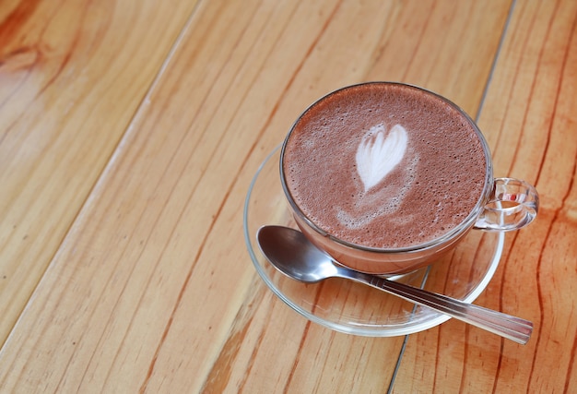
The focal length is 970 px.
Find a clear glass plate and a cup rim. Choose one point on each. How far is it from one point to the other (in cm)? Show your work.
Clear glass plate: at (359, 297), depth ~ 45.2 cm
Cup rim: at (414, 247), depth ~ 41.6 cm
Offset across the image ~ 3.2 cm
Depth offset = 45.2 - 41.6 = 3.6 cm
Distance = sqrt(offset across the image**2 + depth offset**2) = sqrt(3.2**2 + 3.6**2) = 4.8 cm
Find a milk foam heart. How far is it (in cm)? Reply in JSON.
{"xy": [380, 153], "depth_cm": 44.9}
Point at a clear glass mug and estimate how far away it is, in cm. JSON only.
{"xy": [394, 261], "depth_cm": 42.8}
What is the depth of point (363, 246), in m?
0.420
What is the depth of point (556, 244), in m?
0.462
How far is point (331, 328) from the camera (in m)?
0.443
